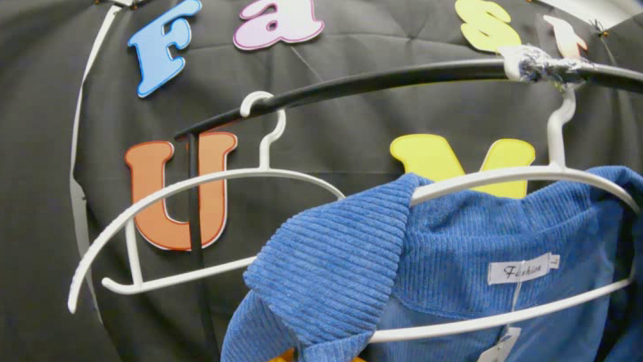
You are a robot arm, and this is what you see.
> The spot at (x=195, y=228) — depth? Use millimeters.
377 millimetres
> Please tell me the depth of the shirt at (x=461, y=255) as seen from the camera. Use millimeters.
130 millimetres
> Distance between the spot at (x=234, y=256) and the spot at (x=335, y=118) please
Use millimeters.
390 millimetres
